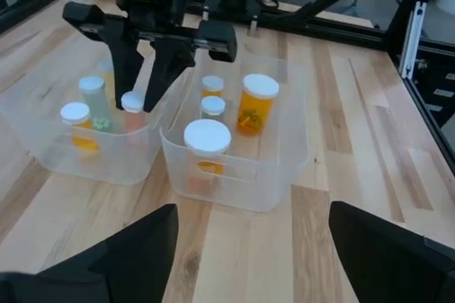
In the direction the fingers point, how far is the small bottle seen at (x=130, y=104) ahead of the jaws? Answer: 8.3 inches.
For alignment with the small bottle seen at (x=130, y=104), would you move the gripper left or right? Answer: Left.
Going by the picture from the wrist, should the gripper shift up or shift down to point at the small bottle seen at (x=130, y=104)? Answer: Up.
